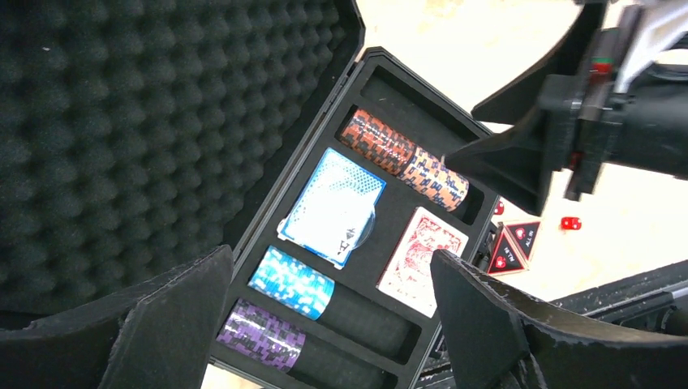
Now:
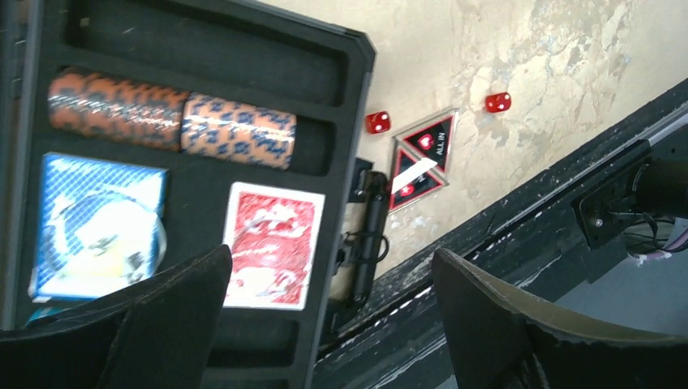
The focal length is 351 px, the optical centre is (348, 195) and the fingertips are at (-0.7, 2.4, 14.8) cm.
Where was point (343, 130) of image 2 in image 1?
[487, 200]
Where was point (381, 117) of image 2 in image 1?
[499, 204]
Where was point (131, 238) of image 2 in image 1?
[351, 217]
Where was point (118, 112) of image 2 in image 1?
[382, 138]
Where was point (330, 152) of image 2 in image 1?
[474, 212]
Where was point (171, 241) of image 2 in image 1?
[374, 229]
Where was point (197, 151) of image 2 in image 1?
[409, 178]
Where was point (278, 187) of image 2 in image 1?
[443, 220]
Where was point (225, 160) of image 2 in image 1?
[420, 190]
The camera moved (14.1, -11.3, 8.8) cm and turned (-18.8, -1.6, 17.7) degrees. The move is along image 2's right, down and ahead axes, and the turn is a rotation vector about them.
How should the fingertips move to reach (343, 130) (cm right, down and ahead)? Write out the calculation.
Match in image 1: (487, 200)
Lens distortion: small
Without the rotation = (487, 200) rotated by (18.8, 1.6, -17.7) degrees = (485, 33)
Shift in x = 485 − 343 = 142 px
Pixels from centre = 485 − 348 = 137 px
Depth = (focal length × move right − pixels from centre × move ahead) ÷ shift = (351 × 14.1 − 137 × 8.8) ÷ 142 = (4949.1 − 1205.6) ÷ 142 = 3743.5 ÷ 142 = 26.4 cm
Right of the camera = (x − centre x) × depth ÷ focal length = (343 − 348) × 26.4 ÷ 351 = -0.4 cm
Down from the camera = (y − centre y) × depth ÷ focal length = (130 − 195) × 26.4 ÷ 351 = -4.9 cm
Offset = (right, down, depth) − fingertips = (-0.4, -4.9, 26.4) − (-0.7, 2.4, 14.8) = (0.3, -7.3, 11.6) cm
Between the fingers? no
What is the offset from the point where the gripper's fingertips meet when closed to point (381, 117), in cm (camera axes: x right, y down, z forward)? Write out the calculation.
Match in image 1: (499, 204)
Lens distortion: small
Without the rotation = (499, 204) rotated by (18.8, 1.6, -17.7) degrees = (498, 33)
Shift in x = 498 − 381 = 117 px
Pixels from centre = 498 − 348 = 150 px
Depth = (focal length × move right − pixels from centre × move ahead) ÷ shift = (351 × 14.1 − 150 × 8.8) ÷ 117 = (4949.1 − 1320) ÷ 117 = 3629.1 ÷ 117 = 31.0 cm
Right of the camera = (x − centre x) × depth ÷ focal length = (381 − 348) × 31.0 ÷ 351 = 2.9 cm
Down from the camera = (y − centre y) × depth ÷ focal length = (117 − 195) × 31.0 ÷ 351 = -6.9 cm
Offset = (right, down, depth) − fingertips = (2.9, -6.9, 31.0) − (-0.7, 2.4, 14.8) = (3.6, -9.3, 16.2) cm
Between the fingers? no
